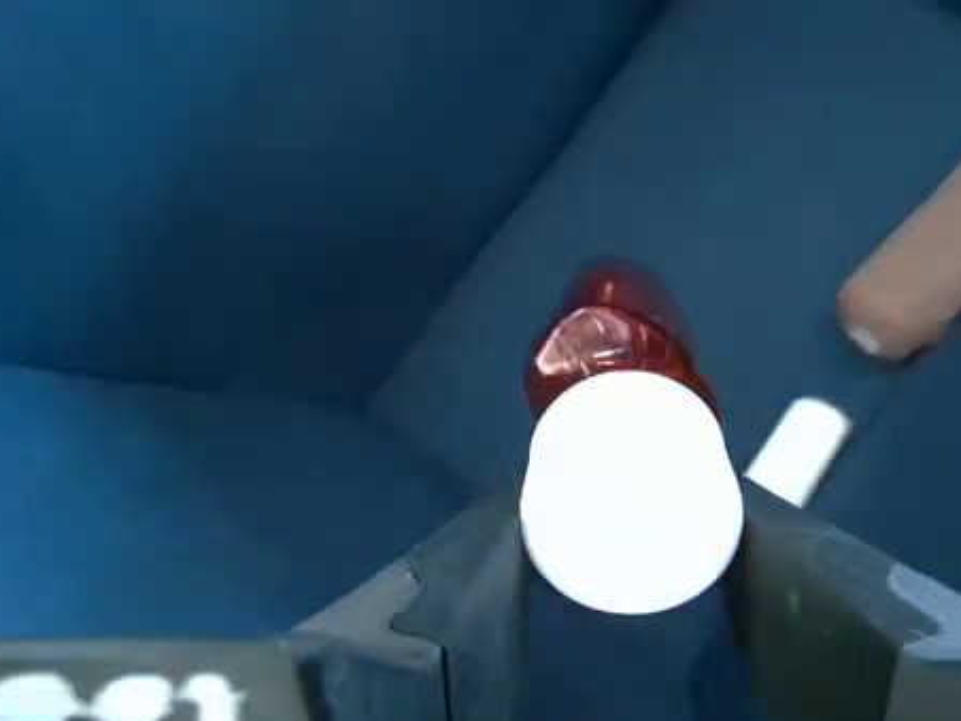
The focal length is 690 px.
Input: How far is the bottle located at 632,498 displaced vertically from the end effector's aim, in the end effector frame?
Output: Up: 0.013 metres
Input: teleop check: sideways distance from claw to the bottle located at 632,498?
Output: Left: 0.002 metres
